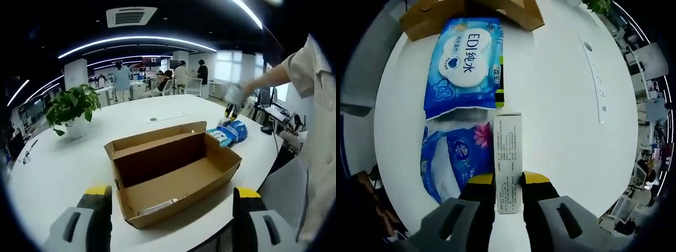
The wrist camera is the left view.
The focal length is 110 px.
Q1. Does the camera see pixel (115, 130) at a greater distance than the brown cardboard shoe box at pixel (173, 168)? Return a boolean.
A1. True

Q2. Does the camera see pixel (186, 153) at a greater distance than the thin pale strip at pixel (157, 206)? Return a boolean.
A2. True

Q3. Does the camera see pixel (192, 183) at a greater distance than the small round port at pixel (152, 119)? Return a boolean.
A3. False

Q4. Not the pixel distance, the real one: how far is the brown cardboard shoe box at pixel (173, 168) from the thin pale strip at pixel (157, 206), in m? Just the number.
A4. 0.143

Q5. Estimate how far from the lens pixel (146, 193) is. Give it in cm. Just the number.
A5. 25.4

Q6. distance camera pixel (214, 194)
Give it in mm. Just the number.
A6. 253

